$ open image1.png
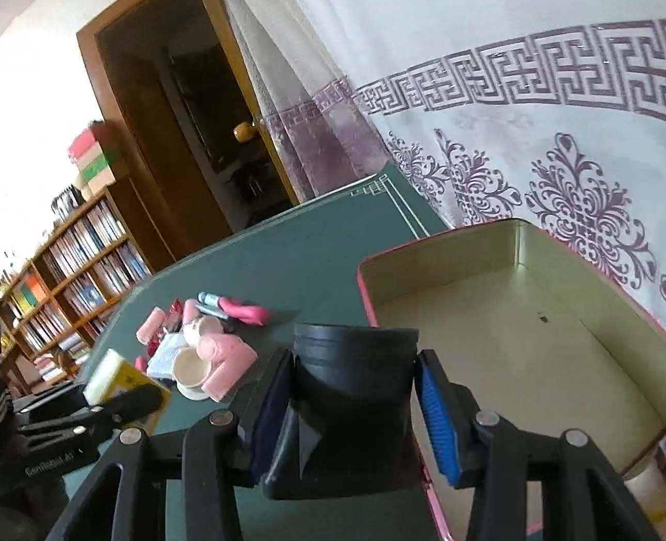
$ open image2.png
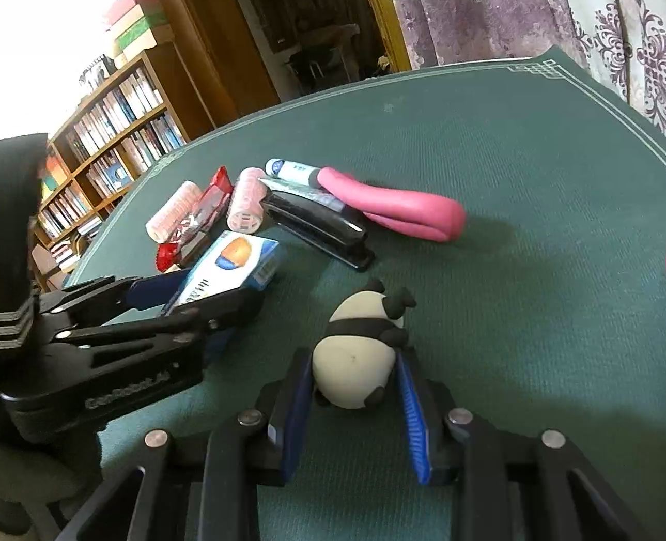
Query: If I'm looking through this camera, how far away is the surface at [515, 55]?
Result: roughly 38.3 centimetres
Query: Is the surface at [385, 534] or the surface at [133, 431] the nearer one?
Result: the surface at [385, 534]
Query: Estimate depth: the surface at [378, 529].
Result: roughly 8.8 centimetres
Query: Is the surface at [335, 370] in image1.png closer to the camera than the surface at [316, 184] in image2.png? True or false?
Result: true
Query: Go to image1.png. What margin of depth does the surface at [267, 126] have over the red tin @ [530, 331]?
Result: roughly 50.2 centimetres
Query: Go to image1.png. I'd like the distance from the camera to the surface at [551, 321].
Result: roughly 21.1 centimetres
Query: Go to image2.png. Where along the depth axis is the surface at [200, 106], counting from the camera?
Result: roughly 123.8 centimetres
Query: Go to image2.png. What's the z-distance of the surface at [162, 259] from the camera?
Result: roughly 22.9 centimetres
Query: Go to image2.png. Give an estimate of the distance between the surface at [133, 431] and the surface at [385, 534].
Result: roughly 16.3 centimetres
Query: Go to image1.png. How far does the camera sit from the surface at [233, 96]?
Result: roughly 300.3 centimetres
